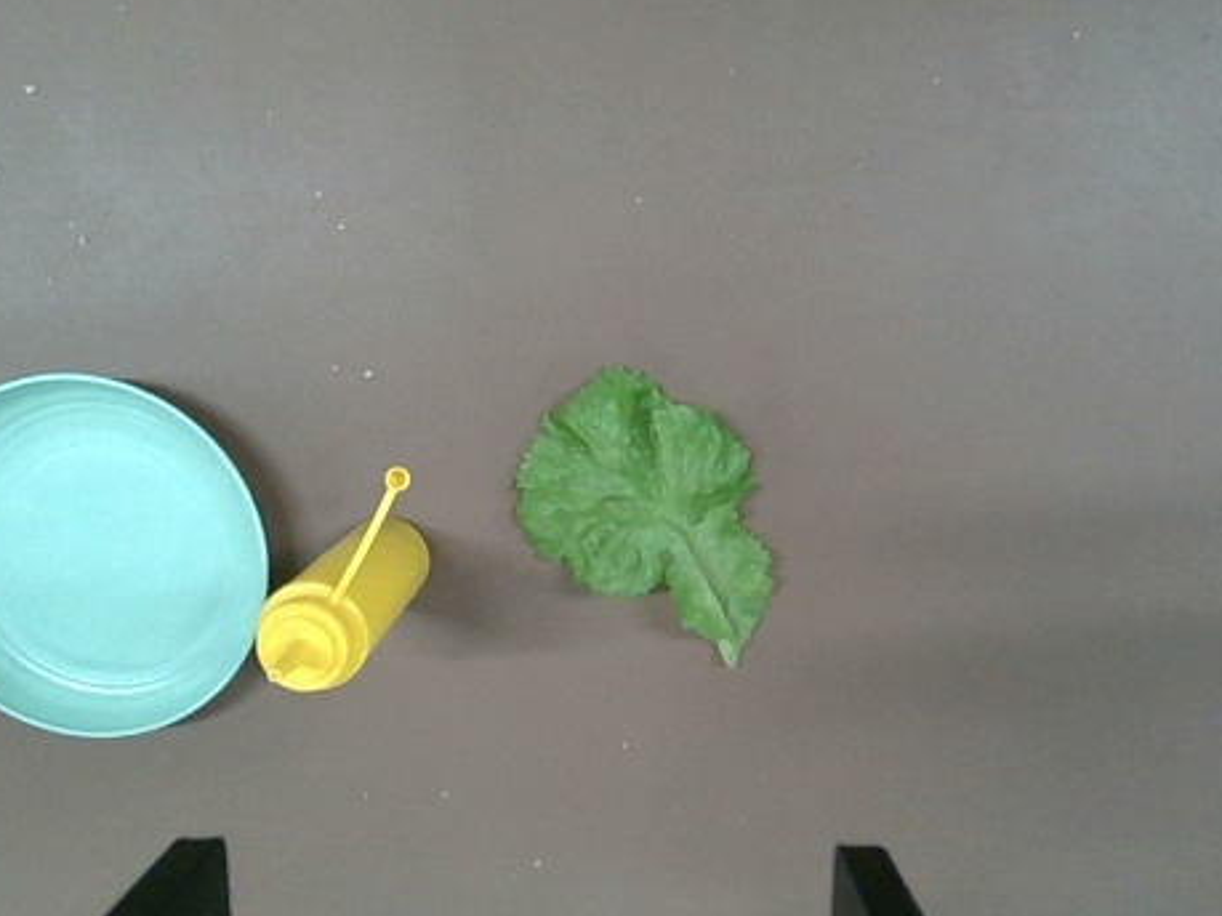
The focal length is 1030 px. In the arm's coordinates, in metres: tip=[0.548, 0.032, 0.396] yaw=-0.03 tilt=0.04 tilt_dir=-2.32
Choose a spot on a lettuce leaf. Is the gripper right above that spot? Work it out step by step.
Lettuce leaf: pixel (634, 477)
Where the gripper would land: (600, 500)
Offset right in the image ≈ 0.018 m
Offset up in the image ≈ 0.013 m
Image right, in the arm's axes = (cos(yaw), sin(yaw)) = (cos(-0.03), sin(-0.03)) = (1.000, -0.030)
Image up, in the arm's axes = (-sin(yaw), cos(yaw)) = (0.030, 1.000)
Move = offset right × image right + offset up × image up = 0.018 × (1.000, -0.030) + 0.013 × (0.030, 1.000) = (0.018, 0.012) m
New position = tip + move = (0.548, 0.032) + (0.018, 0.012) = (0.566, 0.044) m
Length of the move = √(0.018² + 0.012²) = 0.022 m
Lined up (within 0.02 m)? 0.022 ≥ 0.02, so no
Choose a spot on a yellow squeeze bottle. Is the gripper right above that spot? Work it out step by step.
Yellow squeeze bottle: pixel (326, 621)
Where the gripper would land: (600, 500)
Offset right in the image ≈ -0.107 m
Offset up in the image ≈ -0.026 m
Image right, in the arm's axes = (cos(yaw), sin(yaw)) = (cos(-0.03), sin(-0.03)) = (1.000, -0.030)
Image up, in the arm's axes = (-sin(yaw), cos(yaw)) = (0.030, 1.000)
Move = offset right × image right + offset up × image up = -0.107 × (1.000, -0.030) + (-0.026) × (0.030, 1.000) = (-0.108, -0.023) m
New position = tip + move = (0.548, 0.032) + (-0.108, -0.023) = (0.440, 0.009) m
Length of the move = √((-0.108)² + (-0.023)²) = 0.110 m
Lined up (within 0.02 m)? 0.110 ≥ 0.02, so no
